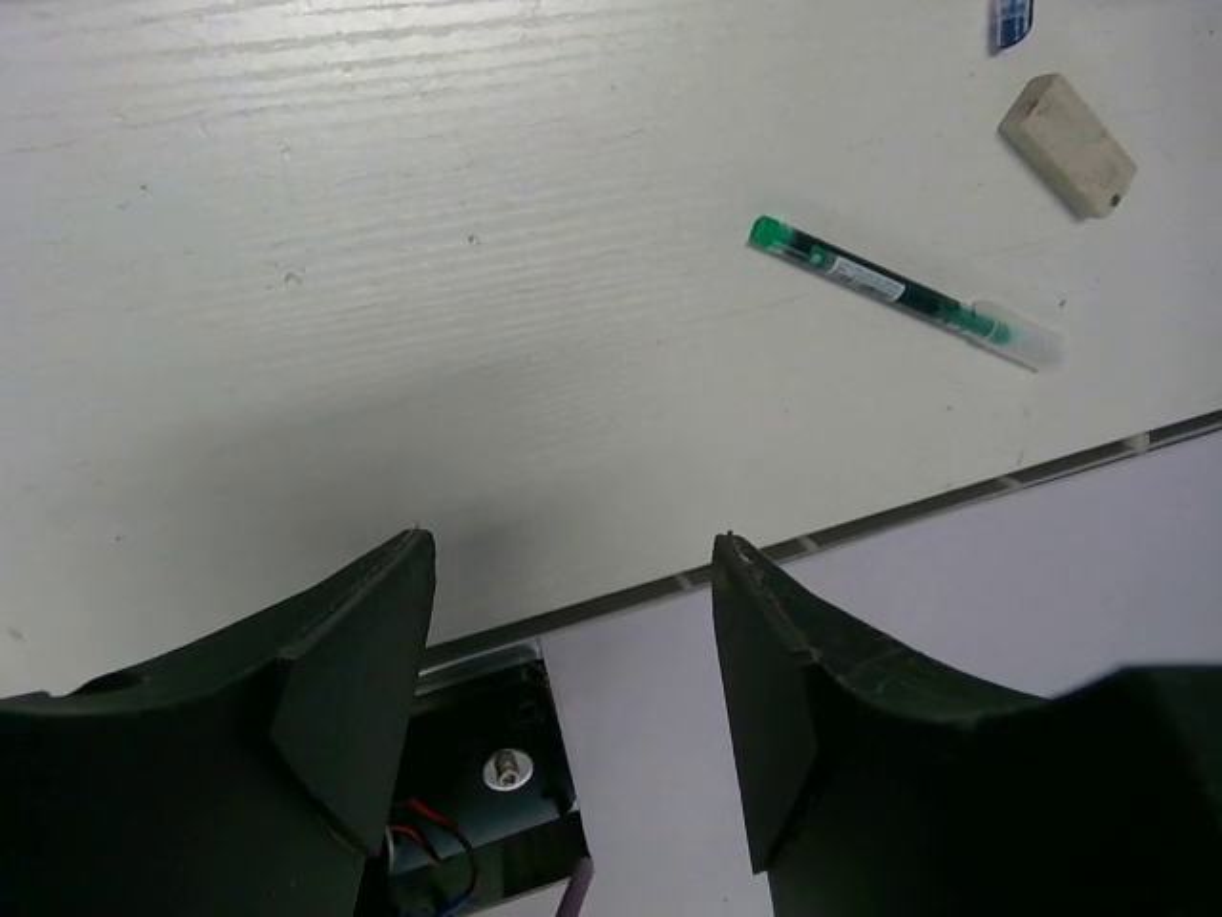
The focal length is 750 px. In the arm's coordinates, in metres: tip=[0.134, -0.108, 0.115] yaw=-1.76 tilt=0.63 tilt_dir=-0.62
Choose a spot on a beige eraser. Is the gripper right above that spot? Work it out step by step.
Beige eraser: pixel (1051, 125)
Spot straight below the gripper: (487, 419)
Error right in the image: about 0.193 m
Error up in the image: about 0.094 m
Image right, in the arm's axes = (cos(yaw), sin(yaw)) = (cos(-1.76), sin(-1.76)) = (-0.188, -0.982)
Image up, in the arm's axes = (-sin(yaw), cos(yaw)) = (0.982, -0.188)
Move = error right * image right + error up * image up = 0.193 * (-0.188, -0.982) + 0.094 * (0.982, -0.188) = (0.056, -0.207) m
Target = tip + move = (0.134, -0.108) + (0.056, -0.207) = (0.190, -0.315) m
Distance to move = sqrt(0.056^2 + (-0.207)^2) = 0.214 m
Lined up (within 0.02 m)? 0.214 >= 0.02, so no
